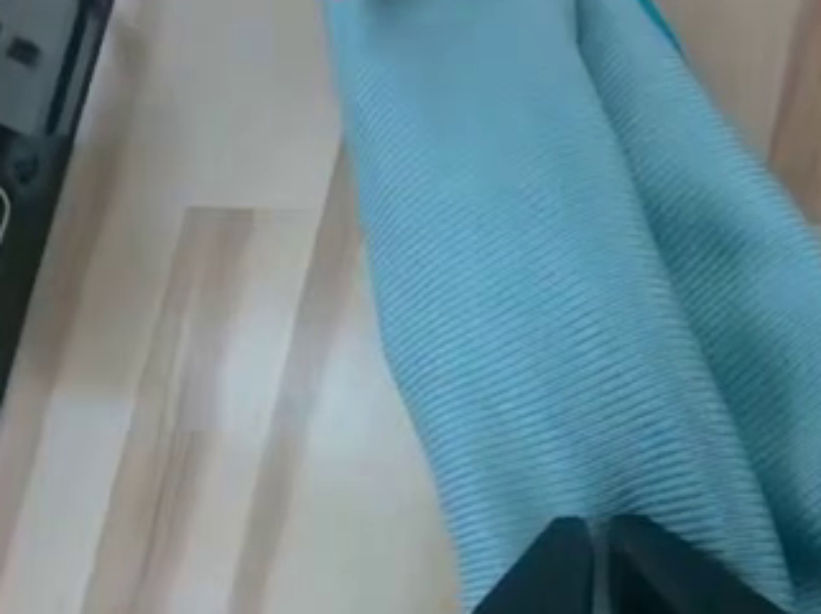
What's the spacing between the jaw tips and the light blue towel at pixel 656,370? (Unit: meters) 0.024
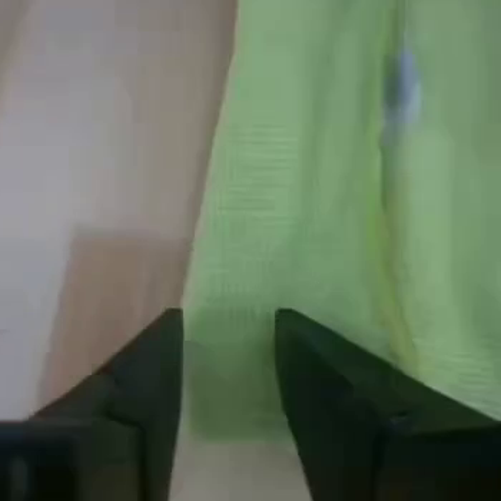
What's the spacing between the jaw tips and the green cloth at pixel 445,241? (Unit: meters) 0.065
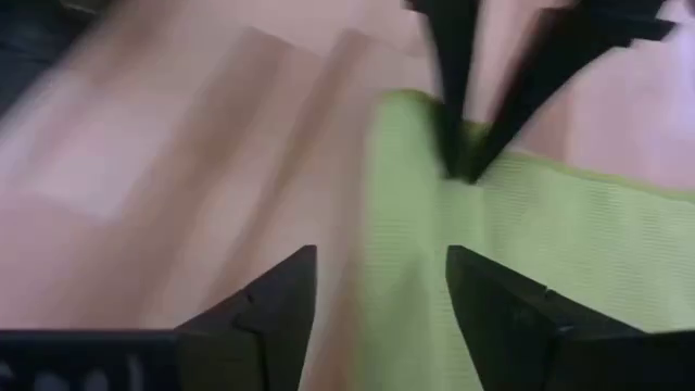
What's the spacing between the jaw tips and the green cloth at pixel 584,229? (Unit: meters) 0.121
